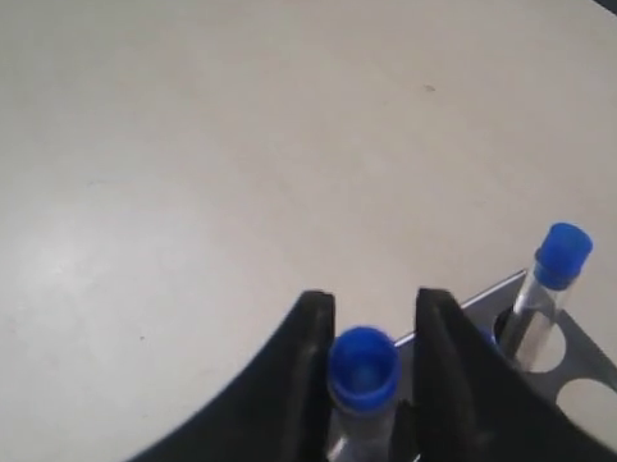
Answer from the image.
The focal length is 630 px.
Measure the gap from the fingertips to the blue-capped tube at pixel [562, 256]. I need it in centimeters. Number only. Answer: 6.6
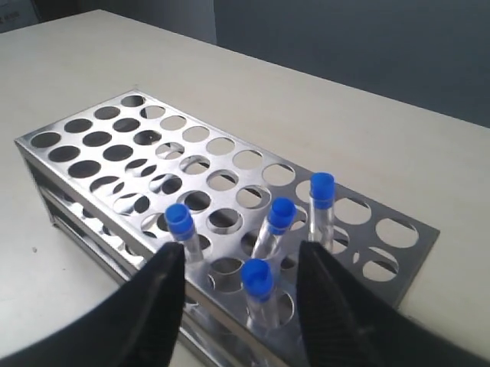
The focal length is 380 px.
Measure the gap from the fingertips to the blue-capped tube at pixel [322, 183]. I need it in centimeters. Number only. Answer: 7.5
